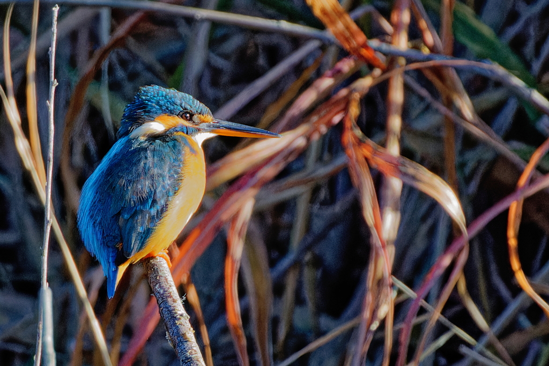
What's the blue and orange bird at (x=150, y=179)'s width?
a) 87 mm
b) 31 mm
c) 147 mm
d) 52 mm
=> d) 52 mm
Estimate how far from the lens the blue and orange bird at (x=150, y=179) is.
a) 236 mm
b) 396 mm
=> b) 396 mm
